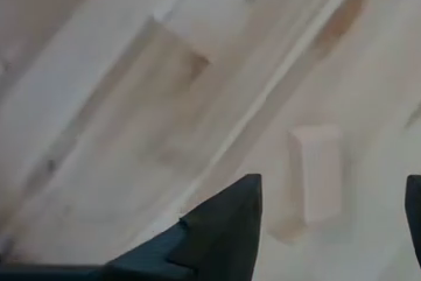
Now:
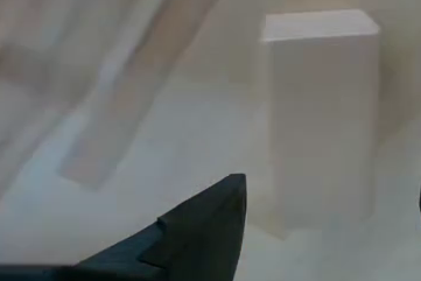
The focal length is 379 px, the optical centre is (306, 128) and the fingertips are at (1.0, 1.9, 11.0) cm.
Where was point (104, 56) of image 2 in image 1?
[215, 150]
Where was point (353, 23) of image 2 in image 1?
[334, 131]
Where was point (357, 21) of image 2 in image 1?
[335, 130]
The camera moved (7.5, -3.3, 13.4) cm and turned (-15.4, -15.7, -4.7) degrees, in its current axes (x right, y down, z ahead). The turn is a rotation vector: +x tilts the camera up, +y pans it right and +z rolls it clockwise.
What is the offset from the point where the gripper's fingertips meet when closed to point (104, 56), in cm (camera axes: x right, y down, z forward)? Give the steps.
Same point in image 1: (215, 150)
Lens distortion: small
With the camera's turn undone = (215, 150) rotated by (15.4, 15.7, 4.7) degrees = (323, 44)
Shift in x = 323 - 104 = 219 px
Pixels from centre = 323 - 306 = 17 px
Depth = (focal length · move right - pixels from centre · move ahead) / shift = (379 · 7.5 - 17 · 13.4) / 219 = (2842.5 - 227.8) / 219 = 2614.7 / 219 = 11.9 cm
Right of the camera = (x - centre x) · depth / focal length = (104 - 306) · 11.9 / 379 = -6.3 cm
Down from the camera = (y - centre y) · depth / focal length = (56 - 128) · 11.9 / 379 = -2.3 cm
Offset = (right, down, depth) - fingertips = (-6.3, -2.3, 11.9) - (1.0, 1.9, 11.0) = (-7.3, -4.2, 0.9) cm
Between the fingers? no
